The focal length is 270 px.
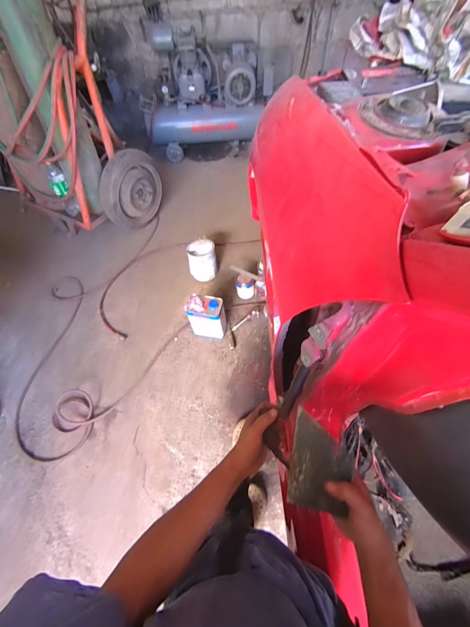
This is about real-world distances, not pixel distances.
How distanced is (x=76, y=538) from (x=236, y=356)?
3.521ft

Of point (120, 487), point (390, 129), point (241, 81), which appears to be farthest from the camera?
point (241, 81)

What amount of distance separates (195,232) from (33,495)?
180.0cm

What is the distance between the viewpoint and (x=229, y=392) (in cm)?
141.7

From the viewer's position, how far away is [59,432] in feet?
4.565

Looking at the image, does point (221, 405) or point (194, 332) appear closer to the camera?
point (221, 405)

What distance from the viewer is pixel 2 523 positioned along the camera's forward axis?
1.230 meters

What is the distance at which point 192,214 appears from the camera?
216.9 centimetres

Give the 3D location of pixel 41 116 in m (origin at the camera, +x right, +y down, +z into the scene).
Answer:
(-1.050, -1.069, 1.474)

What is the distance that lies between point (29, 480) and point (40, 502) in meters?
0.124

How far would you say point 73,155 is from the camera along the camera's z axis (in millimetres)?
1540

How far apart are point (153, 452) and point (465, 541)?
127.5 centimetres

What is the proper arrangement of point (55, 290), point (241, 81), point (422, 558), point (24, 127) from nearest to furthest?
point (422, 558)
point (24, 127)
point (55, 290)
point (241, 81)

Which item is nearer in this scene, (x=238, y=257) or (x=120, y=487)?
(x=120, y=487)

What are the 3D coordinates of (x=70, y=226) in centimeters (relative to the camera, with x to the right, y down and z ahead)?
(-126.1, -66.9, 208.4)

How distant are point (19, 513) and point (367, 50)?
8.010ft

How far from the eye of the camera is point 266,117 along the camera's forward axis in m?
0.827

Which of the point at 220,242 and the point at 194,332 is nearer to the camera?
the point at 194,332

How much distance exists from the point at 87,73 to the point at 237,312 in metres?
1.543

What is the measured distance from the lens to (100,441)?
135.0 cm

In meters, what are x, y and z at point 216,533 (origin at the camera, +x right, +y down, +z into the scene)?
(-0.032, 0.386, 0.476)

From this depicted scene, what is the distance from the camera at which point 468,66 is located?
2.485 feet

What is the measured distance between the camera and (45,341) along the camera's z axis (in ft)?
5.406
